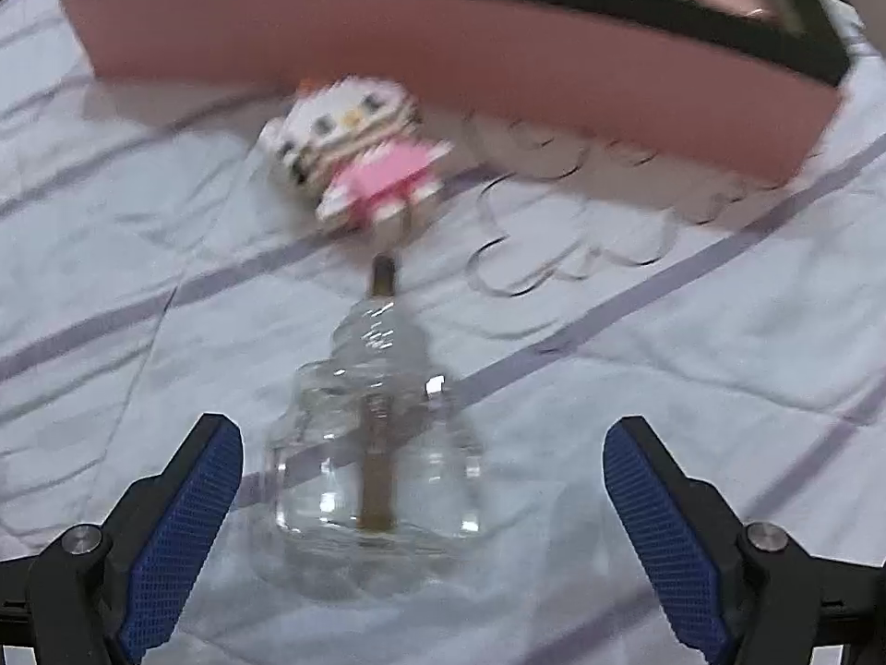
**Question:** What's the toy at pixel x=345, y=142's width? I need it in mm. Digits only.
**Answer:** 51

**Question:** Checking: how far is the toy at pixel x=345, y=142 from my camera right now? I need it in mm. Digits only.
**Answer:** 152

